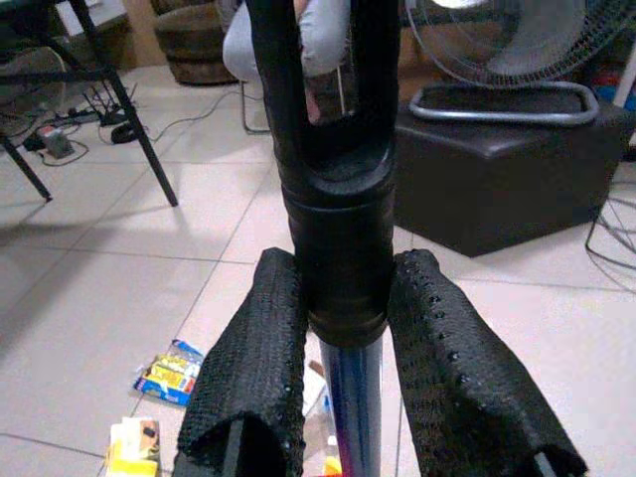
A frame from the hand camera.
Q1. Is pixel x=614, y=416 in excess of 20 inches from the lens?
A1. Yes

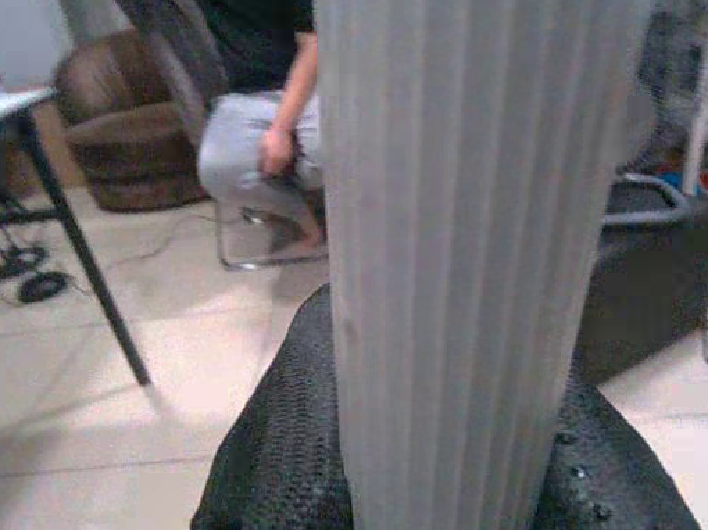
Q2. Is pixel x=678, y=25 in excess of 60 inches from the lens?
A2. No

